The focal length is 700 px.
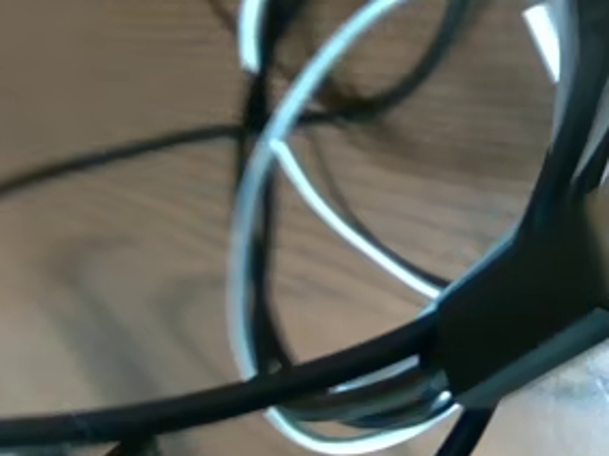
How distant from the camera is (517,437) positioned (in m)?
0.195

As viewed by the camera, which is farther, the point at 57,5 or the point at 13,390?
the point at 13,390

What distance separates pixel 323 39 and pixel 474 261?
75 mm

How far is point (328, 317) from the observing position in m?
0.240

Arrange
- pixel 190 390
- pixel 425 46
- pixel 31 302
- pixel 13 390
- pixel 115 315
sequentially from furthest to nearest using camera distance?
pixel 13 390, pixel 31 302, pixel 115 315, pixel 190 390, pixel 425 46

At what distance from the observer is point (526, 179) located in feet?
0.545

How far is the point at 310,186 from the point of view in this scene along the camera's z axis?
22.3 cm

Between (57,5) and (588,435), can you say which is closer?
(588,435)

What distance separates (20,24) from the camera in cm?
32.4

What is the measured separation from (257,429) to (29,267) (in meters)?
0.194

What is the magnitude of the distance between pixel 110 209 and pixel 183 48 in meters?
0.106

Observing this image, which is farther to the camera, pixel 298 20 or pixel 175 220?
pixel 175 220

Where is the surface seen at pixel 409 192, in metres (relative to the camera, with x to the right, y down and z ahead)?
(0.030, -0.010, 0.194)

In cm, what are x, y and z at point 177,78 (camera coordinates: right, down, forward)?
(-4.4, -5.2, 25.4)

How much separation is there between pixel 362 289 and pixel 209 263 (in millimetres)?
82

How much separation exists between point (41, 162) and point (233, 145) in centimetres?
15.5

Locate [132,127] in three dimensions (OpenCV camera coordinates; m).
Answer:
(-0.068, -0.040, 0.288)

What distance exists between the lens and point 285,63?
0.213 metres

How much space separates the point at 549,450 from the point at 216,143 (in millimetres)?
149

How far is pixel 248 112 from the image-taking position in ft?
0.765

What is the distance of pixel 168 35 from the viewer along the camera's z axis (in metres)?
0.249

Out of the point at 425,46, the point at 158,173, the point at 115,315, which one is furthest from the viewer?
the point at 115,315

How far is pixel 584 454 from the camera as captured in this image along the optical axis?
0.180 meters
